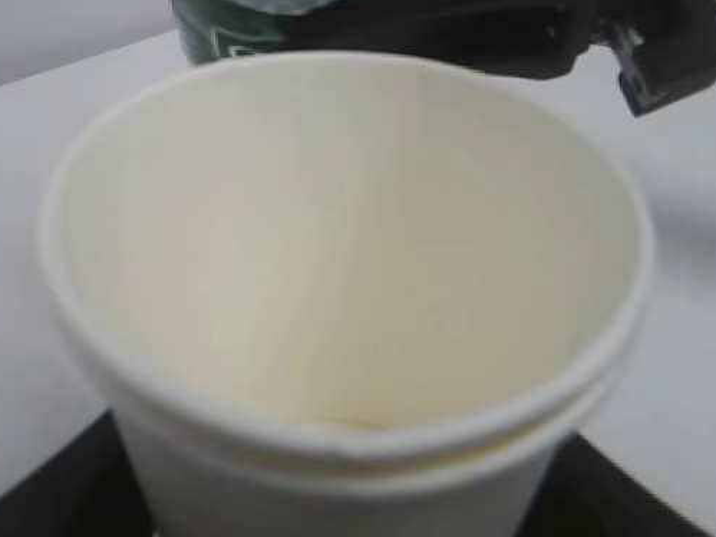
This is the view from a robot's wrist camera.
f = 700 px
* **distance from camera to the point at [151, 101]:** 98mm
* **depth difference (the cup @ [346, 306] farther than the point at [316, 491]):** 74mm
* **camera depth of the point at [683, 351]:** 264mm
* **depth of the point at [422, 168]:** 120mm
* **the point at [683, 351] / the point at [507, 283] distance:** 176mm
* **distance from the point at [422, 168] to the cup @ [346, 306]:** 34mm
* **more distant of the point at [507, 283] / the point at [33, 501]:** the point at [507, 283]
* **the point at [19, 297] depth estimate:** 250mm
